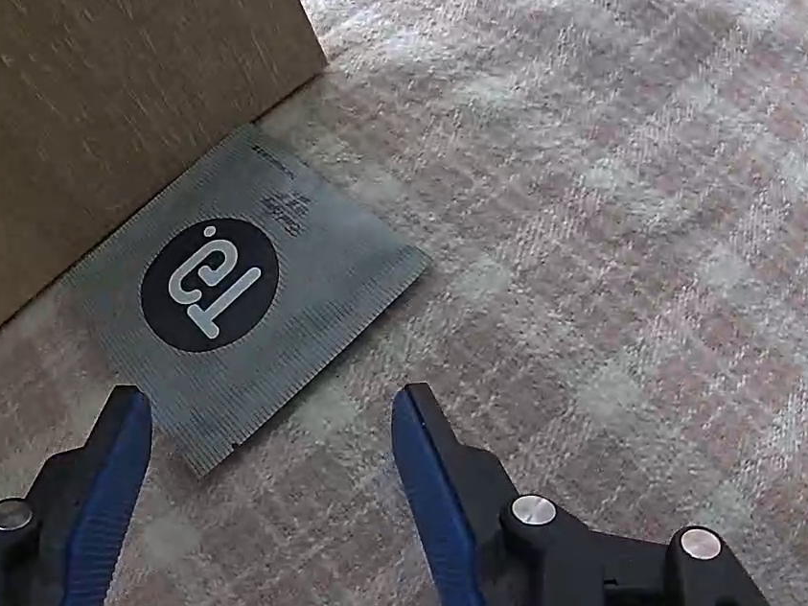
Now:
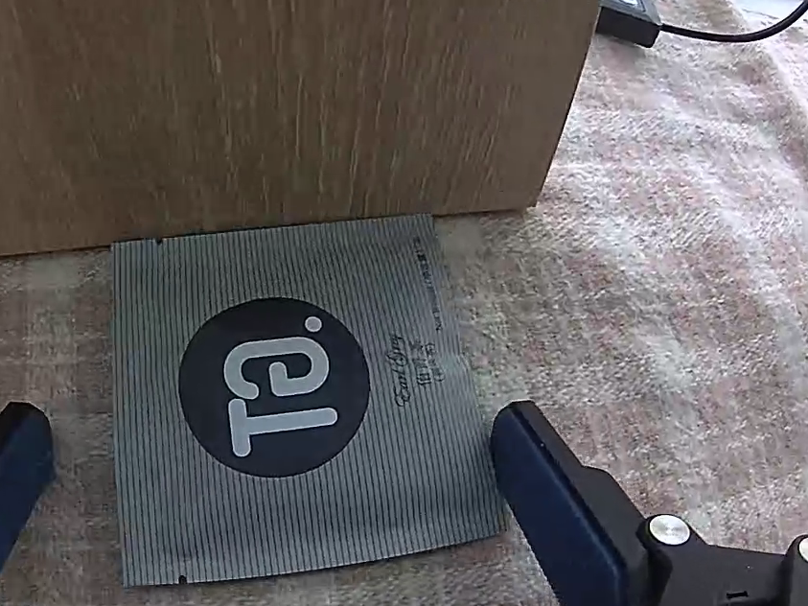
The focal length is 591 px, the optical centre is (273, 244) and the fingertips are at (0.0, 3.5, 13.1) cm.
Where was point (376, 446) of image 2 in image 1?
[299, 268]
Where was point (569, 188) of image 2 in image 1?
[350, 38]
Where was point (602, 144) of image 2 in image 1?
out of view
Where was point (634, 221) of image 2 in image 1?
[413, 26]
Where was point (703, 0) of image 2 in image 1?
out of view
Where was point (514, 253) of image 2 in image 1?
[331, 101]
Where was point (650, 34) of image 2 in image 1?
out of view
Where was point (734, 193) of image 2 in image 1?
out of view
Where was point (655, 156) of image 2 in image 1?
out of view
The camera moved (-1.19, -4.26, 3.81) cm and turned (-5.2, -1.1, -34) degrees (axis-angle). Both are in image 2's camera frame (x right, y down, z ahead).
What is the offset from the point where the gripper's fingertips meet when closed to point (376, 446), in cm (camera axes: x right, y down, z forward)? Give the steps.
Same point in image 1: (299, 268)
Lens distortion: small
Without the rotation = (299, 268) rotated by (5.2, 1.1, 34) degrees = (307, 231)
Parallax in y = 231 - 446 = -215 px
Pixels from centre = 231 - 244 = -13 px
Depth = (focal length * move down - pixels from centre * move ahead) / parallax = (591 * (-4.26) - (-13) * 3.81) / (-215) = (-2517.66 - (-49.53)) / (-215) = -2468.13 / (-215) = 11.5 cm
Right of the camera ~ 2.1 cm
Down from the camera ~ 4.1 cm
Offset = (right, down, depth) - fingertips = (2.1, 4.1, 11.5) - (0.0, 3.5, 13.1) = (2.1, 0.6, -1.6) cm
Would closing now pinch that exact spot? maybe
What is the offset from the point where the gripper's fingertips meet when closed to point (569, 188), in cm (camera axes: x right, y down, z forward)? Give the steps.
Same point in image 1: (350, 38)
Lens distortion: noticeable, but triangulation still works here
Without the rotation = (350, 38) rotated by (5.2, 1.1, 34) degrees = (485, 64)
Parallax in y = 64 - 188 = -124 px
Pixels from centre = 64 - 244 = -180 px
Depth = (focal length * move down - pixels from centre * move ahead) / parallax = (591 * (-4.26) - (-180) * 3.81) / (-124) = (-2517.66 - (-685.8)) / (-124) = -1831.86 / (-124) = 14.8 cm
Right of the camera ~ 8.2 cm
Down from the camera ~ -1.5 cm
Offset = (right, down, depth) - fingertips = (8.2, -1.5, 14.8) - (0.0, 3.5, 13.1) = (8.2, -5.0, 1.7) cm
Would closing now pinch that exact spot? no
